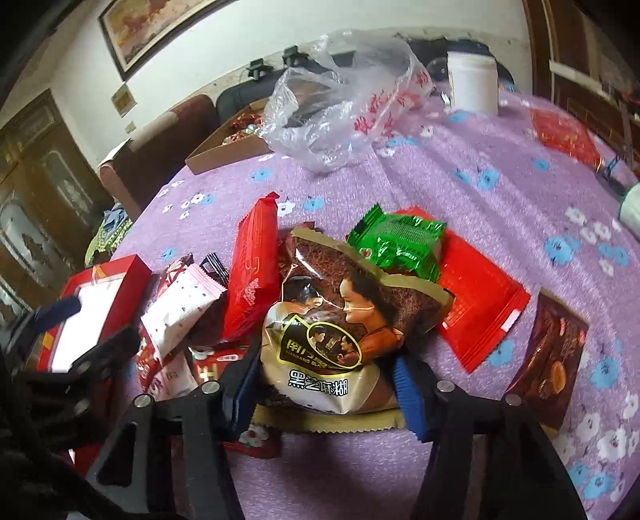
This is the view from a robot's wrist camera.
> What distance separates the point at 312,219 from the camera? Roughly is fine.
about 0.21m
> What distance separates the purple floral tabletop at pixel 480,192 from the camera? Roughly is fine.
about 0.17m
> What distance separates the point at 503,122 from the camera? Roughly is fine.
about 0.23m
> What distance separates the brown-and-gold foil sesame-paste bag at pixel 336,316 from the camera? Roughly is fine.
about 0.09m
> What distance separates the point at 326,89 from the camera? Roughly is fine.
about 0.26m
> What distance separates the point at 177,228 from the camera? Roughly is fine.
about 0.30m
